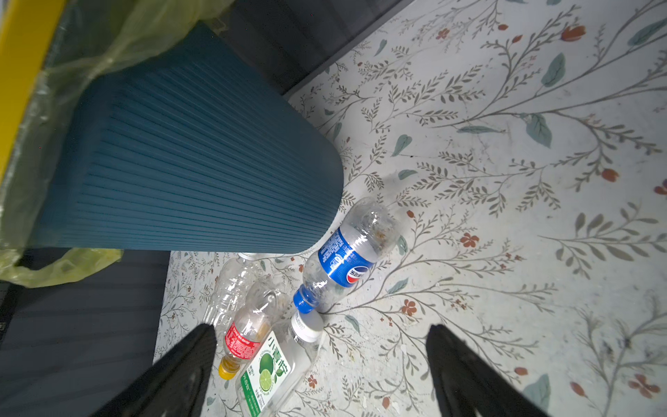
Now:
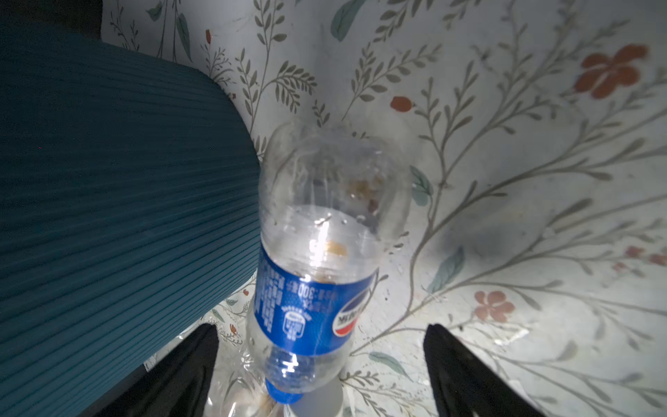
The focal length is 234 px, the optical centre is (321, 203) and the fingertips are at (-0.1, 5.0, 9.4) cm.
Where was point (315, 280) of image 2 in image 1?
[354, 250]
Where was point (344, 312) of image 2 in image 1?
[355, 270]
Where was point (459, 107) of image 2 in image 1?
[428, 226]
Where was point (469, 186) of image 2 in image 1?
[420, 255]
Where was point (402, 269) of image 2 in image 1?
[381, 278]
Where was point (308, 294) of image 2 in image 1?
[348, 253]
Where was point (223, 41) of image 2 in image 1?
[353, 146]
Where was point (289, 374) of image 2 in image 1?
[319, 286]
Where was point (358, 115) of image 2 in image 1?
[393, 208]
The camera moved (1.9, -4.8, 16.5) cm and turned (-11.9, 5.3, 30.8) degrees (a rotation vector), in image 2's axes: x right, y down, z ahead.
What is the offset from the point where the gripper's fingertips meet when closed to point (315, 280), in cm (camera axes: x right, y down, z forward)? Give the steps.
Same point in image 1: (354, 250)
Lens distortion: small
Corrected for the turn = (354, 250) rotated by (11.9, -5.3, -30.8) degrees = (339, 186)
Parallax in y = 186 - 280 = -94 px
Pixels from centre = 186 - 203 = -17 px
Depth = (focal length × move down - pixels from centre × move ahead) / parallax = (234 × (-4.8) - (-17) × 16.5) / (-94) = (-1123.2 - (-280.5)) / (-94) = -842.7 / (-94) = 9.0 cm
Right of the camera ≈ -0.2 cm
Down from the camera ≈ 2.7 cm
Offset = (right, down, depth) - fingertips = (-0.2, 2.7, 9.0) - (-0.1, 5.0, 9.4) = (-0.1, -2.3, -0.4) cm
Between the fingers? no
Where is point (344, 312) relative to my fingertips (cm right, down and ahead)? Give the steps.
Same point in image 1: (355, 270)
Lens distortion: small
Corrected for the turn = (355, 270) rotated by (11.9, -5.3, -30.8) degrees = (349, 201)
Parallax in y = 201 - 312 = -111 px
Pixels from centre = 201 - 203 = -2 px
Depth = (focal length × move down - pixels from centre × move ahead) / parallax = (234 × (-4.8) - (-2) × 16.5) / (-111) = (-1123.2 - (-33)) / (-111) = -1090.2 / (-111) = 9.8 cm
Right of the camera ≈ 1.0 cm
Down from the camera ≈ 4.3 cm
Offset = (right, down, depth) - fingertips = (1.0, 4.3, 9.8) - (-0.1, 5.0, 9.4) = (1.1, -0.7, 0.4) cm
Between the fingers? maybe
